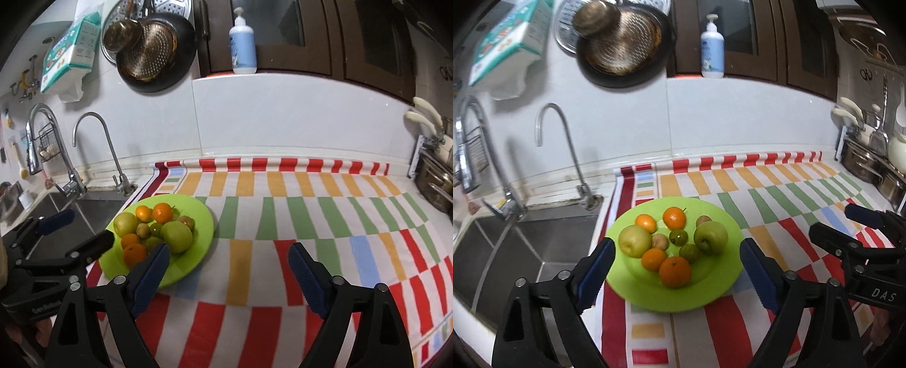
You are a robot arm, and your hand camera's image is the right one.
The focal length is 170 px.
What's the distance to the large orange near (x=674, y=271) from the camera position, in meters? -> about 0.193 m
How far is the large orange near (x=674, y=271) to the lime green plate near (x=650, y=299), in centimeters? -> about 4.8 cm
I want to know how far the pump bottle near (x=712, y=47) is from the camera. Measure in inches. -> about 12.2 in
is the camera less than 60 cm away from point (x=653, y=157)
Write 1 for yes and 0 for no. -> 1
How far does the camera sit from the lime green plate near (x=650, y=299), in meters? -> about 0.181 m
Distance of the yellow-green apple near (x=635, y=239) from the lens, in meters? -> about 0.229 m
